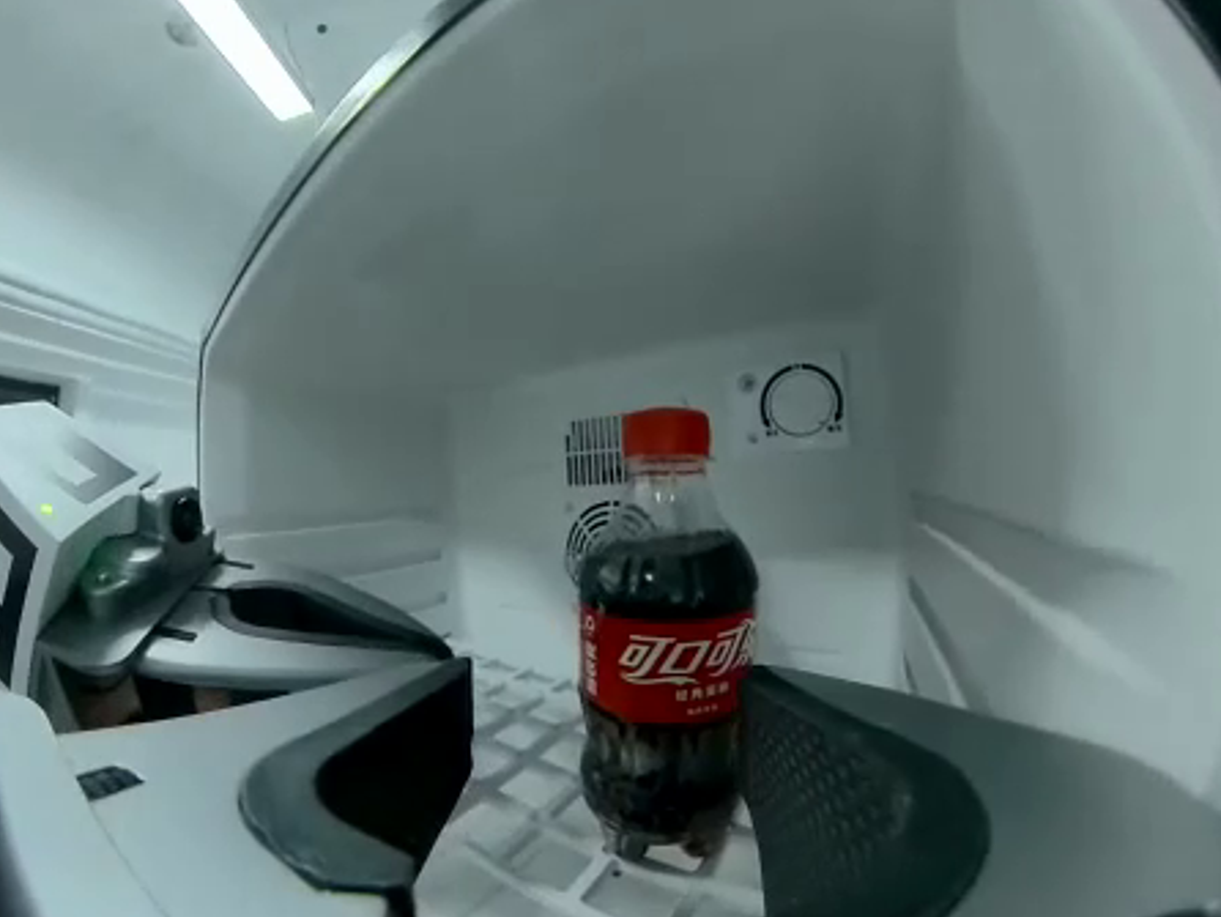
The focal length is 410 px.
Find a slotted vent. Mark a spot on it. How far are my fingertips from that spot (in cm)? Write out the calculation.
Where the fingertips would meet: at (577, 652), depth ≈ 10.7 cm
Slotted vent: at (595, 439), depth ≈ 28.4 cm
Forward = object depth - fingertip depth = 28.4 - 10.7 = 17.7 cm
Right of the fingertips ≈ 0.2 cm
Down from the fingertips ≈ -6.6 cm
Total distance = √(forward² + right² + down²) = √(17.7² + 0.2² + (-6.6)²) = 18.9 cm
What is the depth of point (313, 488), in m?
0.263
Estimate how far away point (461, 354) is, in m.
0.251
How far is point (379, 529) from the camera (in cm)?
30.5
